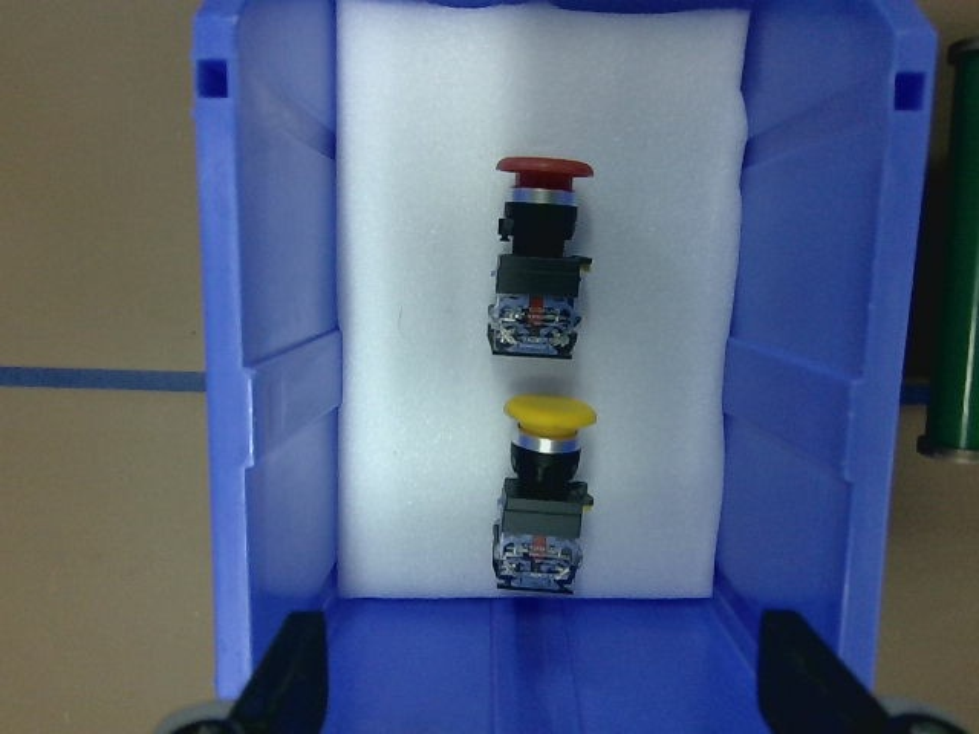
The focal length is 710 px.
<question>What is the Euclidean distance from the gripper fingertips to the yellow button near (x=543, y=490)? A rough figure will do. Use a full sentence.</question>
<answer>Measured from the fingertips, the yellow button near (x=543, y=490) is 129 millimetres away.</answer>
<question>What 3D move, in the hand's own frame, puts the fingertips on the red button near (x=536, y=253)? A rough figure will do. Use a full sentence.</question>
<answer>The hand-frame displacement from the fingertips to the red button near (x=536, y=253) is 3 millimetres to the right, 89 millimetres up and 128 millimetres forward.</answer>
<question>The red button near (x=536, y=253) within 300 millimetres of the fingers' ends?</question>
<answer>Yes.</answer>
